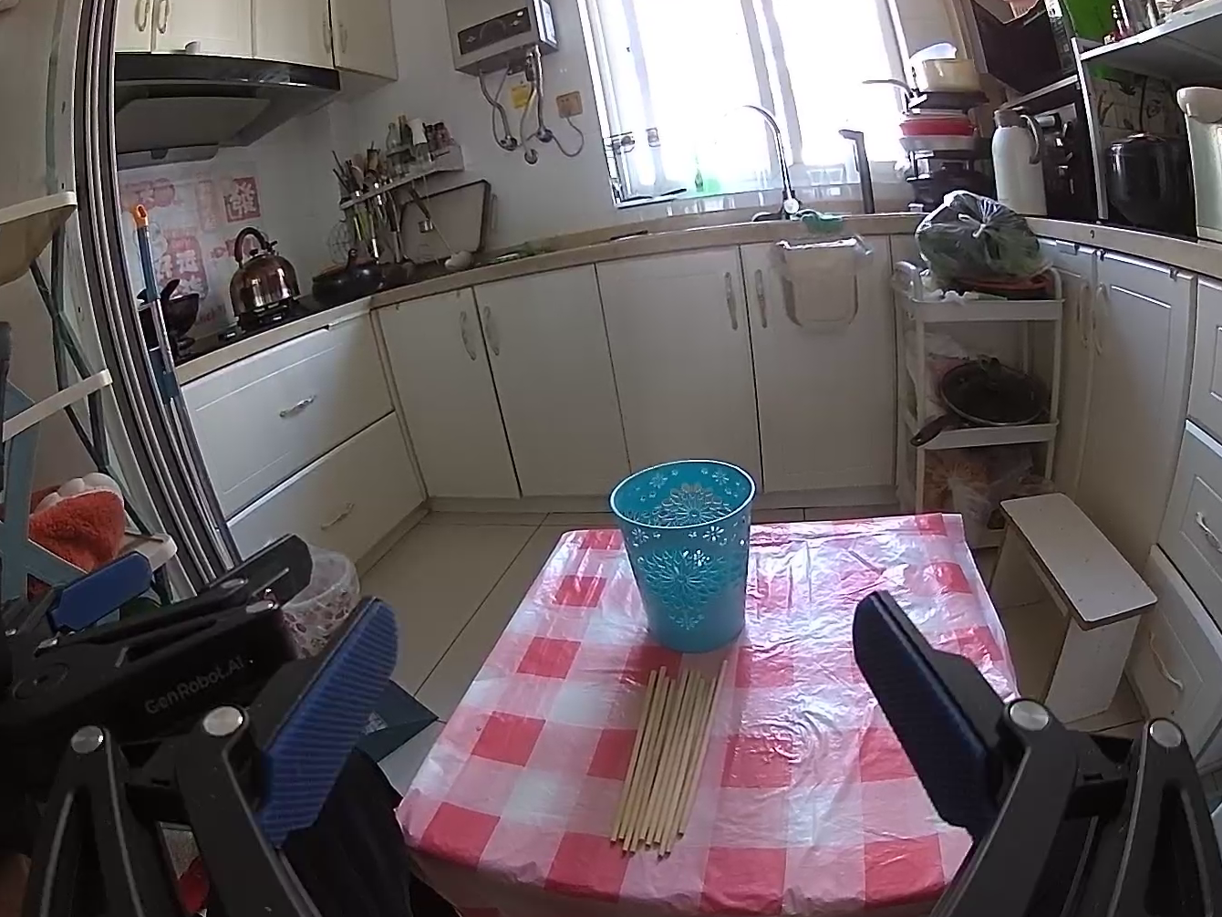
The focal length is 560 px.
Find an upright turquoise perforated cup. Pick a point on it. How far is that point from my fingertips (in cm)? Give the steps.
Where the fingertips would meet: at (630, 600), depth ≈ 12.9 cm
Upright turquoise perforated cup: at (688, 556), depth ≈ 47.5 cm
Ahead = object depth − fingertip depth = 47.5 − 12.9 = 34.6 cm
Right of the fingertips ≈ 5.2 cm
Down from the fingertips ≈ 5.9 cm
Distance = √(ahead² + right² + down²) = √(34.6² + 5.2² + 5.9²) = 35.5 cm
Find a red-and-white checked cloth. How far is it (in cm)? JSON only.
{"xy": [818, 747], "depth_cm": 39.2}
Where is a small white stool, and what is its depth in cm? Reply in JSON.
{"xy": [1078, 565], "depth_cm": 69.5}
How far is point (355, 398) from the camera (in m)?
1.545
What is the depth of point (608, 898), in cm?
29.5
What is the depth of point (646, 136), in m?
1.765
